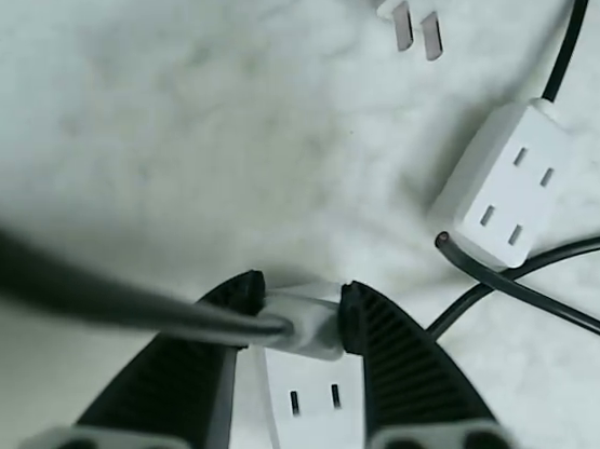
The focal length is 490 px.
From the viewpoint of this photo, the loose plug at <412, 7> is 176 mm away.
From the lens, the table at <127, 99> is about 157 mm away.
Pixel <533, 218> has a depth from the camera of 163 mm.
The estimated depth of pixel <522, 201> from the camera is 162 mm.
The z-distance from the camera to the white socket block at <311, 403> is 152 mm.
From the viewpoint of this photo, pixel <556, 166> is 166 mm away.
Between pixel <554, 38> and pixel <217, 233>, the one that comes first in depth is pixel <217, 233>.
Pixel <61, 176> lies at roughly 151 mm from the camera.
